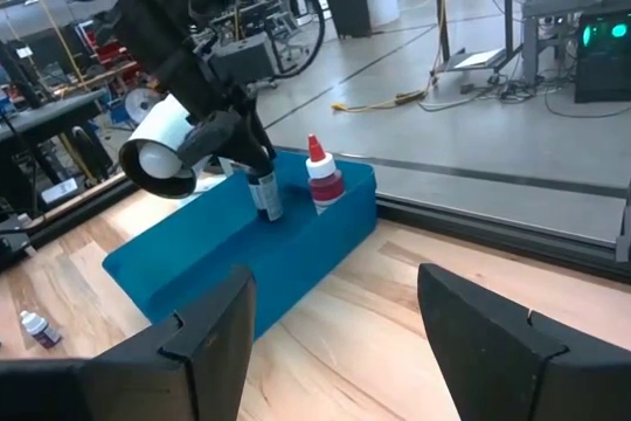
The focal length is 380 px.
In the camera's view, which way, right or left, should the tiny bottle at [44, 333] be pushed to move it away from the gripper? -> left
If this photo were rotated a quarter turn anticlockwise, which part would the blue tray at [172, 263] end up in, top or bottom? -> bottom
